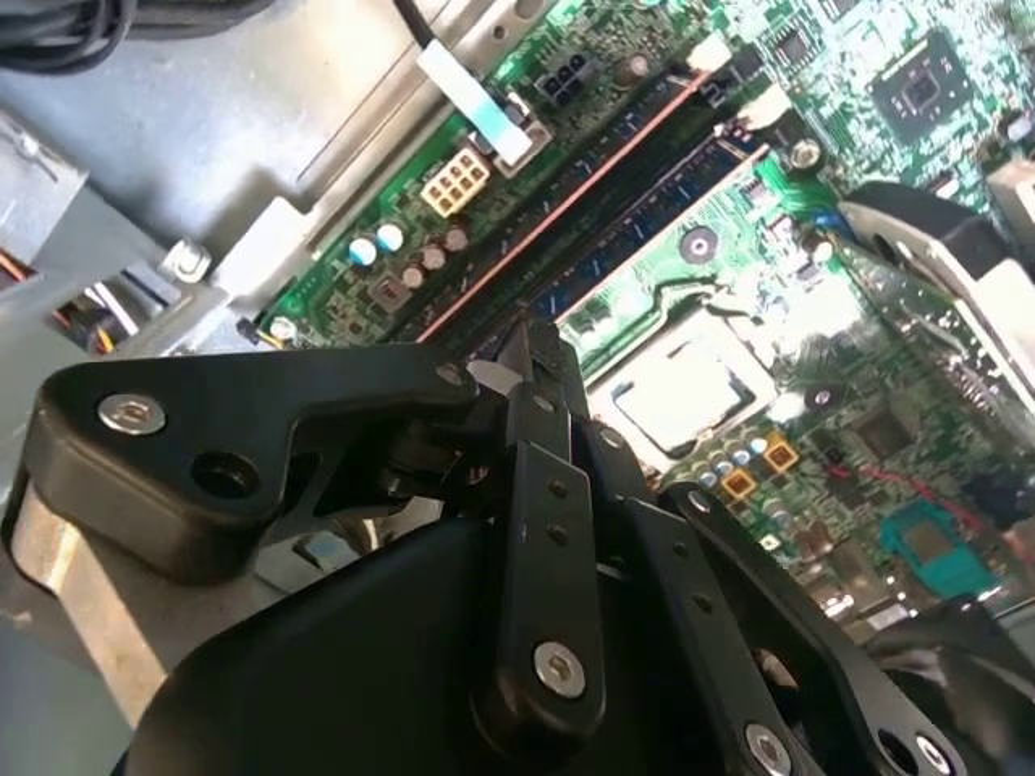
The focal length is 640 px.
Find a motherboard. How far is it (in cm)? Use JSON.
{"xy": [770, 362], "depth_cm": 21.9}
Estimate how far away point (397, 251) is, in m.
0.200
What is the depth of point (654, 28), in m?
0.171
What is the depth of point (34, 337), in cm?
15.2
